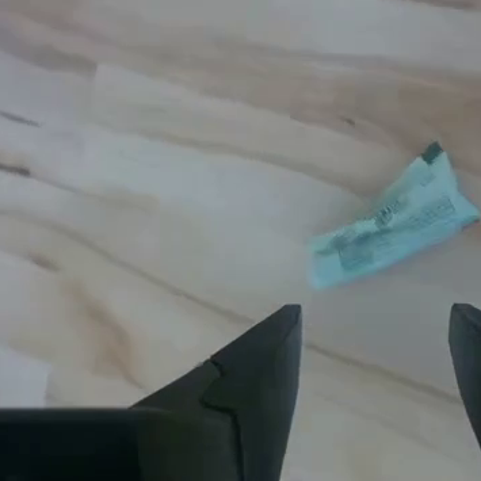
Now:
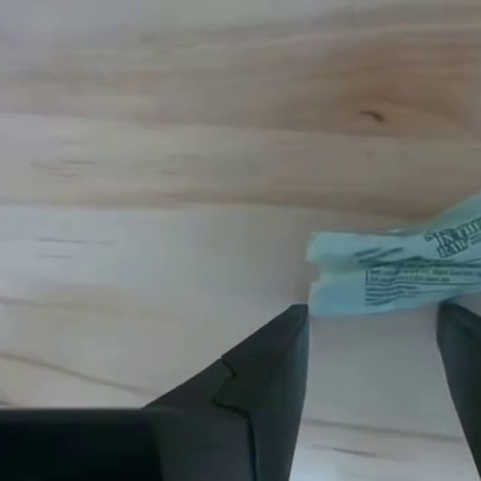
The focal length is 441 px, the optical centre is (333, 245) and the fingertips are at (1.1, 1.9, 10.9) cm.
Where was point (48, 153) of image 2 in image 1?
[142, 100]
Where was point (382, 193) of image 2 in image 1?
[345, 168]
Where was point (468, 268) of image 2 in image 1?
[399, 232]
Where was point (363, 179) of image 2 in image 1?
[335, 158]
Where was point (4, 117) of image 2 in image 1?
[122, 72]
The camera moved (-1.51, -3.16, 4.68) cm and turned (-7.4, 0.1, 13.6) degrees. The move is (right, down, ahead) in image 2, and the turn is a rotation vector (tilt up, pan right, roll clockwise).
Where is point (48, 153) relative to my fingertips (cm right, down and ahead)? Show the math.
Match in image 1: (142, 100)
Lens distortion: small
Corrected for the turn = (142, 100) rotated by (7.4, -0.1, -13.6) degrees = (95, 87)
Disparity in y = 87 - 153 = -66 px
Pixels from centre = 87 - 245 = -158 px
Depth = (focal length × move down - pixels from centre × move ahead) / disparity = (441 × (-3.16) - (-158) × 4.68) / (-66) = (-1393.56 - (-739.44)) / (-66) = -654.12 / (-66) = 9.9 cm
Right of the camera = (x - centre x) × depth / focal length = (48 - 333) × 9.9 / 441 = -6.4 cm
Down from the camera = (y - centre y) × depth / focal length = (153 - 245) × 9.9 / 441 = -2.1 cm
From the fingertips = (right, down, depth) - fingertips = (-6.4, -2.1, 9.9) - (1.1, 1.9, 10.9) = (-7.5, -4.0, -1.0) cm
If I closed now, would that point be between the fingertips? no
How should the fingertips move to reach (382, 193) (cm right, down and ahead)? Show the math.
Match in image 1: (345, 168)
Lens distortion: small
Corrected for the turn = (345, 168) rotated by (7.4, -0.1, -13.6) degrees = (319, 108)
Disparity in y = 108 - 193 = -85 px
Pixels from centre = 108 - 245 = -137 px
Depth = (focal length × move down - pixels from centre × move ahead) / disparity = (441 × (-3.16) - (-137) × 4.68) / (-85) = (-1393.56 - (-641.16)) / (-85) = -752.4 / (-85) = 8.9 cm
Right of the camera = (x - centre x) × depth / focal length = (382 - 333) × 8.9 / 441 = 1.0 cm
Down from the camera = (y - centre y) × depth / focal length = (193 - 245) × 8.9 / 441 = -1.0 cm
From the fingertips = (right, down, depth) - fingertips = (1.0, -1.0, 8.9) - (1.1, 1.9, 10.9) = (-0.1, -2.9, -2.0) cm
If I closed now, would that point be between the fingertips? no
